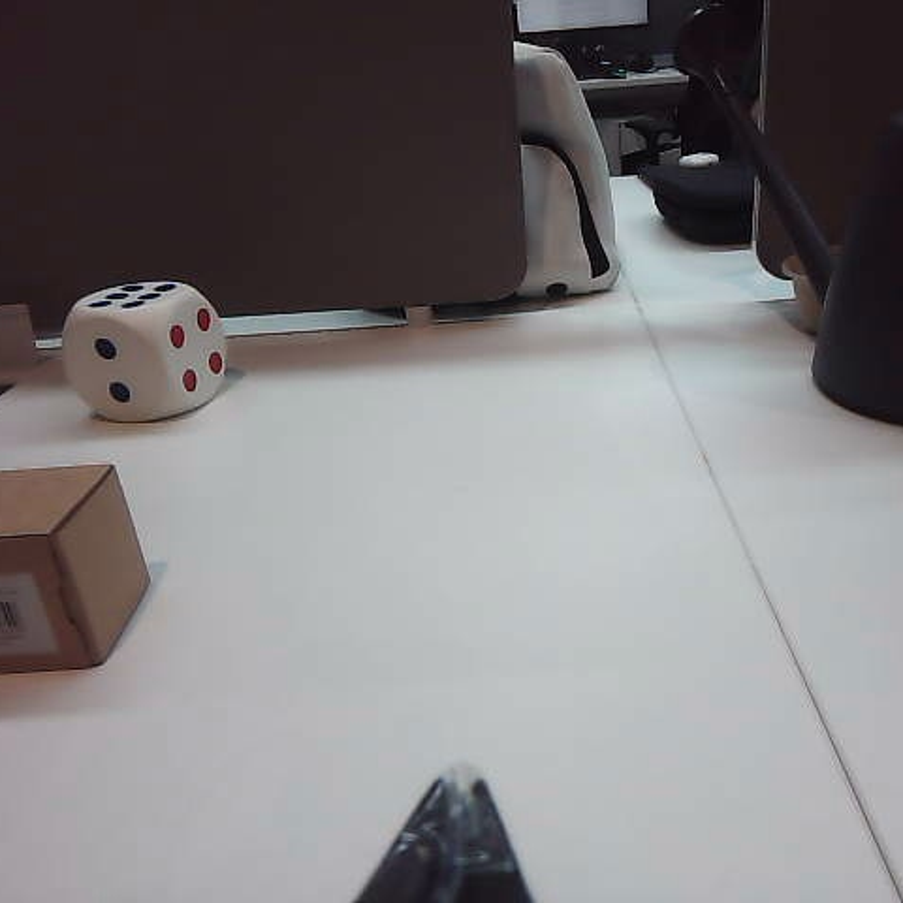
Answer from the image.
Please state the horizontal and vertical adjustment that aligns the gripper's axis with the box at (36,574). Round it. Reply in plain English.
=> You'd move 0.20 meters to the left and 0.14 meters down.
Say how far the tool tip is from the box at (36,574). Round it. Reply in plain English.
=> Distance from the fingertips to the box at (36,574): 0.32 meters.
